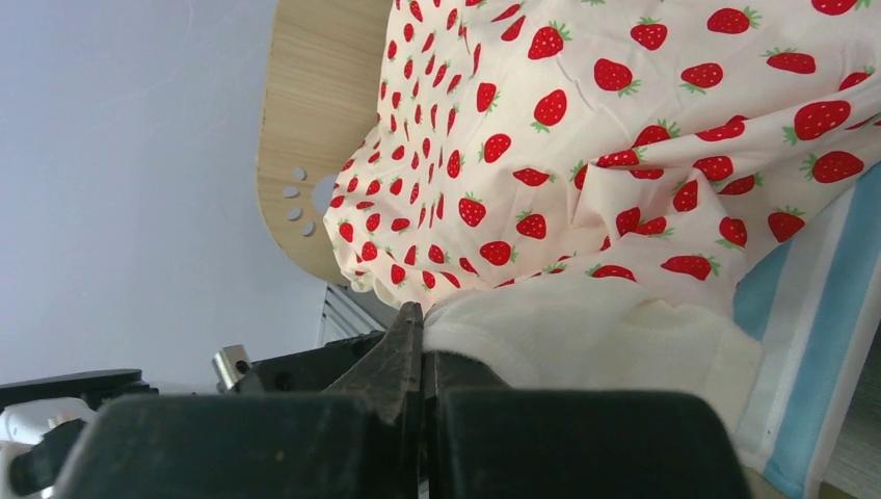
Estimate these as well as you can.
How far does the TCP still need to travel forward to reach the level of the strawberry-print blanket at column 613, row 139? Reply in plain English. The fingertips would come level with the strawberry-print blanket at column 613, row 139 after a forward move of 8.1 centimetres.
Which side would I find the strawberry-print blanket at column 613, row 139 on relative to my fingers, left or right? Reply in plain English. Horizontally, the strawberry-print blanket at column 613, row 139 is offset from the gripper to the right.
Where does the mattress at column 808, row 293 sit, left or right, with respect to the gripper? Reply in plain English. With respect to the fingers, the mattress at column 808, row 293 is located on the right.
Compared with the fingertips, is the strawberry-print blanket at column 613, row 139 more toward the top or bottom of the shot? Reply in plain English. The strawberry-print blanket at column 613, row 139 is nearer the top of the shot than the fingertips.
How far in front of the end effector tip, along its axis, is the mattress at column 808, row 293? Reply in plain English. The forward offset of the mattress at column 808, row 293 from the gripper's fingertips along the tool axis is 4.5 centimetres.
